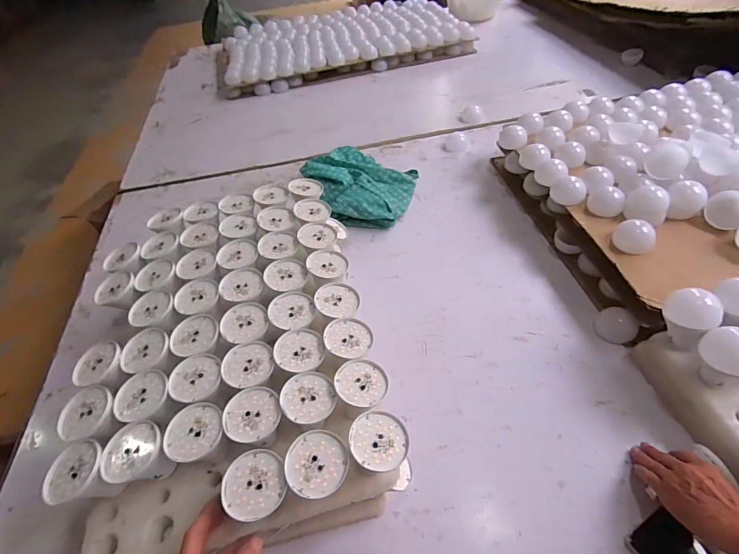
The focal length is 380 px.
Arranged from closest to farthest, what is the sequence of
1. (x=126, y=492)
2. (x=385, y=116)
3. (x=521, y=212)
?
(x=126, y=492) < (x=521, y=212) < (x=385, y=116)

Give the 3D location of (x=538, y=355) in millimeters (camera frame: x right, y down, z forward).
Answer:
(292, 135, 656)

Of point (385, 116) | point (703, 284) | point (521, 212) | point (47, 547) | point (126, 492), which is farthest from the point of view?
point (385, 116)

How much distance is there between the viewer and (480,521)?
50.2 centimetres

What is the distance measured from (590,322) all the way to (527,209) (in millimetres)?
317

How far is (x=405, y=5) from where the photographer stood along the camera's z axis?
67.32 inches

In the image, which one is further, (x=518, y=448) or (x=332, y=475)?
(x=518, y=448)

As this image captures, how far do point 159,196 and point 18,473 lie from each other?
688 millimetres

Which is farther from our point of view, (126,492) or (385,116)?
(385,116)

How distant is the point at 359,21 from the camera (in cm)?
162.2

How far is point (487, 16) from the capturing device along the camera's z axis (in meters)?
1.695

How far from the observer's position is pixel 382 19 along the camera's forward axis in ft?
5.300

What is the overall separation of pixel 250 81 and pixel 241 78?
0.034m

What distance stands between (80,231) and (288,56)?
49.73 inches

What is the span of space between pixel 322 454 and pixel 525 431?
33.5cm

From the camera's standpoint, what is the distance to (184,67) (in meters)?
1.627

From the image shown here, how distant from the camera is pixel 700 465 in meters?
0.447

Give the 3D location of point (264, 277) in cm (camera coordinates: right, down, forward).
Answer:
(-16.0, 0.1, 57.4)

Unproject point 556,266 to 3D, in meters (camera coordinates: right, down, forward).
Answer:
(0.383, -0.021, 0.776)

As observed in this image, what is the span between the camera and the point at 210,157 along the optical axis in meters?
1.163

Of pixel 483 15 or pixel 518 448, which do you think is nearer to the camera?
pixel 518 448

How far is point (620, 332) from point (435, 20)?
4.933 feet

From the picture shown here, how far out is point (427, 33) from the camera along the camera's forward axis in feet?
4.919
